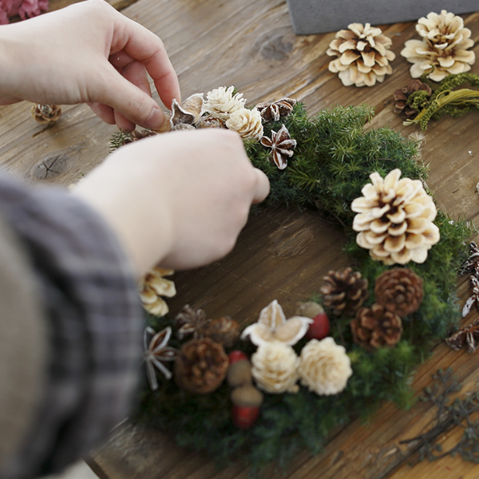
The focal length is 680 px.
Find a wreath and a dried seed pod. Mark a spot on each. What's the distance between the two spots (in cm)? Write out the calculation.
Wreath: pixel (331, 323), depth ≈ 43.2 cm
Dried seed pod: pixel (46, 113), depth ≈ 55.0 cm
Offset across the image ≈ 26.5 cm
Depth offset = 55.0 - 43.2 = 11.8 cm
Distance = √(offset across the image² + depth offset²) = √(26.5² + 11.8²) = 29.0 cm
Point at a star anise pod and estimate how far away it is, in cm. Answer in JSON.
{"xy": [157, 354], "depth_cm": 41.0}
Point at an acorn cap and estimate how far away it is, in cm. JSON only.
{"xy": [247, 396], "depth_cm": 39.7}
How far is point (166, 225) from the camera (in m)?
0.36
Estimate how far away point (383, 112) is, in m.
0.55
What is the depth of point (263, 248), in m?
0.48
